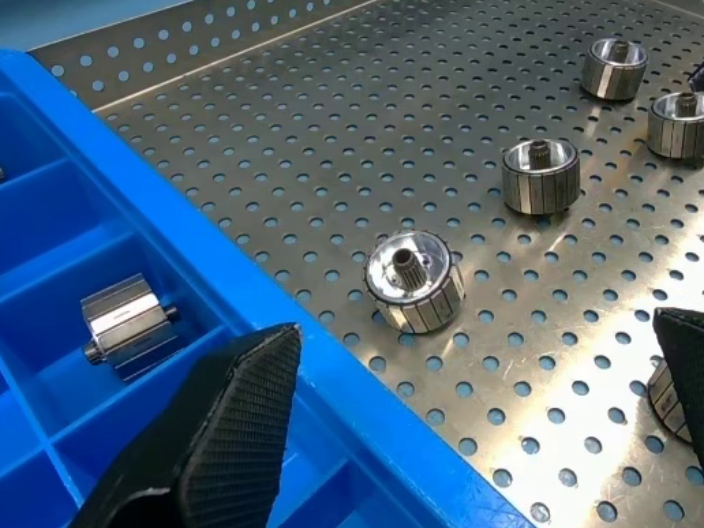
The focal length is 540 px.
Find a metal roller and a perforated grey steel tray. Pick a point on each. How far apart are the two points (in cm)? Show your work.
Metal roller: pixel (415, 284), depth ≈ 21.1 cm
Perforated grey steel tray: pixel (363, 123), depth ≈ 31.9 cm
Offset in the image plane ≈ 9.8 cm
Depth offset = 31.9 − 21.1 = 10.8 cm
Distance = √(offset in the image plane² + depth offset²) = √(9.8² + 10.8²) = 14.6 cm
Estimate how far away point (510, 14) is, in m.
0.420
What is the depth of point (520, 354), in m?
0.214
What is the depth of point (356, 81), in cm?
34.9
